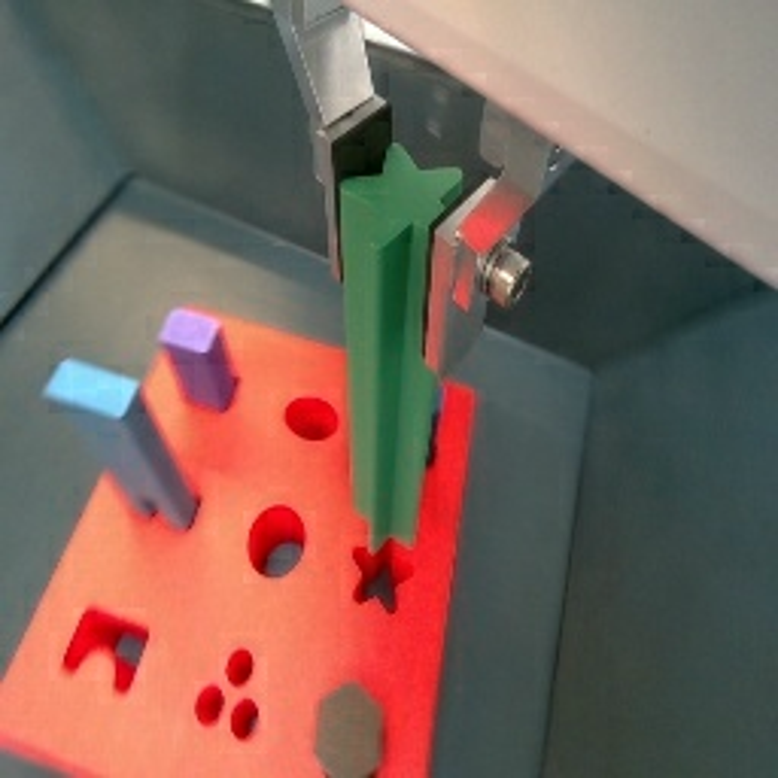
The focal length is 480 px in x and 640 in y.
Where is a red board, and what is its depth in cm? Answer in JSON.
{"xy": [232, 670], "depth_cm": 26.6}
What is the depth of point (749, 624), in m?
0.245
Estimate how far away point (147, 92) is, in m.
0.422
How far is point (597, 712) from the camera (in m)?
0.277
